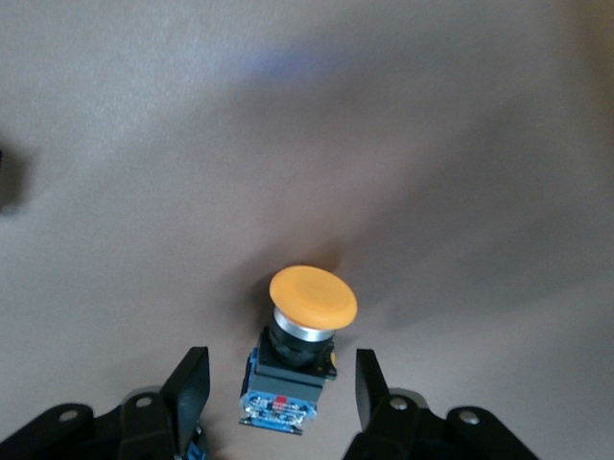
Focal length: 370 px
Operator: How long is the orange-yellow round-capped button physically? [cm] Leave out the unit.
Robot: 3.8
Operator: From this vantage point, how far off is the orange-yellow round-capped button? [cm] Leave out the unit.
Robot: 15.7
